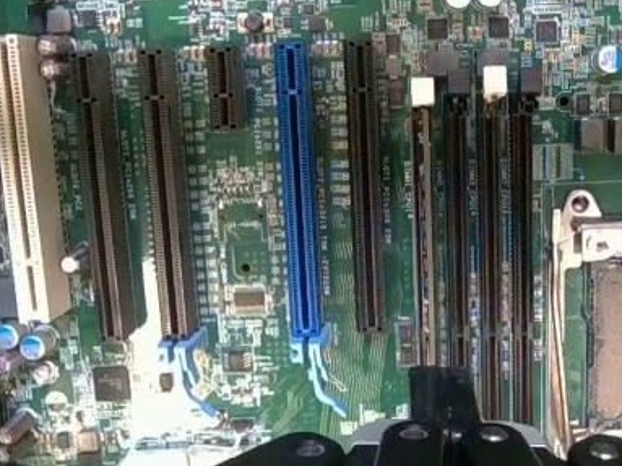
Operator: From this vantage point, how far off is the motherboard near 247,8? Tell me briefly. It may not be in the frame, in which case answer N/A.
Robot: Around 195 mm.
Operator: Tell me the distance between the camera and the spot at pixel 257,111. Tell me briefly.
Robot: Estimated at 201 mm.
